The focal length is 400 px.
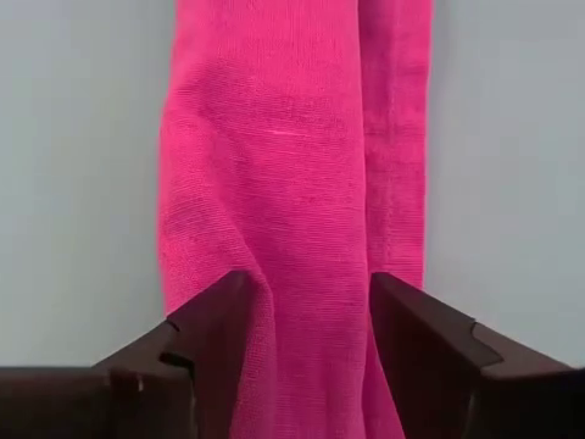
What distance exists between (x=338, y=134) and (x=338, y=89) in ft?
0.046

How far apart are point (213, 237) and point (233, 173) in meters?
0.019

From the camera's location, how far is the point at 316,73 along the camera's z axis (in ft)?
0.386

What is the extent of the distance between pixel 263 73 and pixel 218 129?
2.1 centimetres

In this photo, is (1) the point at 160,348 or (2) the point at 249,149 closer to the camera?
(1) the point at 160,348

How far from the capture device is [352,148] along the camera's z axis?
0.390 ft

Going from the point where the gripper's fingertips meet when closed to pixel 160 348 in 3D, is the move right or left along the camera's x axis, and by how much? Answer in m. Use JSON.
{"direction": "left", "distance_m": 0.025}

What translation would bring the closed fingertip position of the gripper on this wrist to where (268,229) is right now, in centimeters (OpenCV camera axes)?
(-1.0, -1.6, 0.2)

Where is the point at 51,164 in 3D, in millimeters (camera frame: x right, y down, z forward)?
(-91, -21, 142)

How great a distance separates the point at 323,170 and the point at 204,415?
73 millimetres

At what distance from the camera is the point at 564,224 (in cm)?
14.6

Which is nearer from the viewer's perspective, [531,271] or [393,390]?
[393,390]

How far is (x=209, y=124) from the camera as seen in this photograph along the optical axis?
113 millimetres

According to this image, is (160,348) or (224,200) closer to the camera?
(160,348)

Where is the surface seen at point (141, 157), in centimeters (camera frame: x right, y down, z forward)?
(-5.7, -2.3, 14.4)

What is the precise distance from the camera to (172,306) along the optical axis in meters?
0.105

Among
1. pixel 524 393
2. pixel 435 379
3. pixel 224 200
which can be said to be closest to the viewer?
pixel 524 393

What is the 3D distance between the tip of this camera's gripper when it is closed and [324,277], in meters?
0.006

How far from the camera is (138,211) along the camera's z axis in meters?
0.140

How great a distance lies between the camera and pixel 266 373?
0.346 feet

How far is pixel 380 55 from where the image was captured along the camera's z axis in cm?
13.9

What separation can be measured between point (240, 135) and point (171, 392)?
80mm

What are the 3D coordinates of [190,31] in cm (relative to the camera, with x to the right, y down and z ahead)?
(-3.1, -5.6, 11.6)

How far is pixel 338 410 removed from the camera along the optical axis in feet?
0.369

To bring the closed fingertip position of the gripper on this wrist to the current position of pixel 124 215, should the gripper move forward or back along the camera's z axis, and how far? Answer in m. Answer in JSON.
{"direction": "forward", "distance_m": 0.030}

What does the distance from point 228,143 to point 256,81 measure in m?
0.020

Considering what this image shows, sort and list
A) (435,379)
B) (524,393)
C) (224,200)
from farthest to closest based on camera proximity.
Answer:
(224,200) → (435,379) → (524,393)
